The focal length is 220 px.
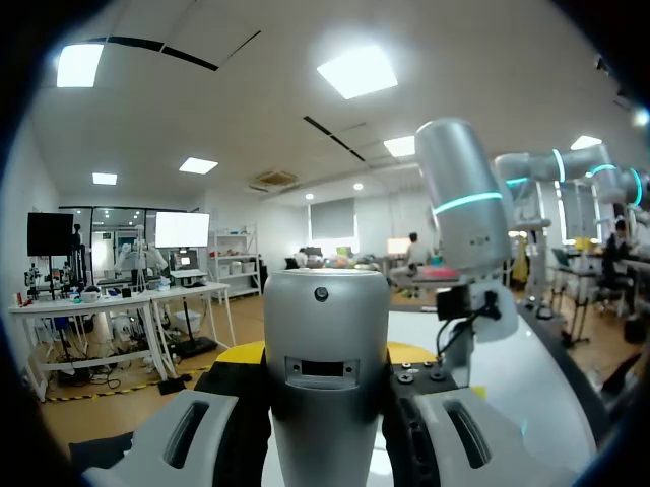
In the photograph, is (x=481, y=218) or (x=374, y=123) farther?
(x=374, y=123)

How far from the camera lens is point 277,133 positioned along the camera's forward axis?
100.67 inches

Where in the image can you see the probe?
(325, 370)

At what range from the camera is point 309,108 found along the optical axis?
81.43 inches

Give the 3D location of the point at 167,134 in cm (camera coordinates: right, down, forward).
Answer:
(-216.1, -154.8, 191.3)

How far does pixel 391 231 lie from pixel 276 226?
118.86 inches

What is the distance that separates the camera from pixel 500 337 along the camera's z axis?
0.175 meters

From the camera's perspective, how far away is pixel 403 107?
2.022m

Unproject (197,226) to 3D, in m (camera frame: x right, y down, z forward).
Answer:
(-1.390, -0.255, 1.939)

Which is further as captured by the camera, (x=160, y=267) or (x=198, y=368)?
(x=160, y=267)

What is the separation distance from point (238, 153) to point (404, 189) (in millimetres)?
3780

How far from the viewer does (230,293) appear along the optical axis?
4.268 meters

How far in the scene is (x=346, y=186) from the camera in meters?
4.761

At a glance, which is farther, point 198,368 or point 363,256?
point 363,256

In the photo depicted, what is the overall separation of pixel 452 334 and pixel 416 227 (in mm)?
4933

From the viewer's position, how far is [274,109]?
6.593ft

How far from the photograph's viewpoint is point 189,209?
467.9cm

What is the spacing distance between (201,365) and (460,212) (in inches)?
87.19
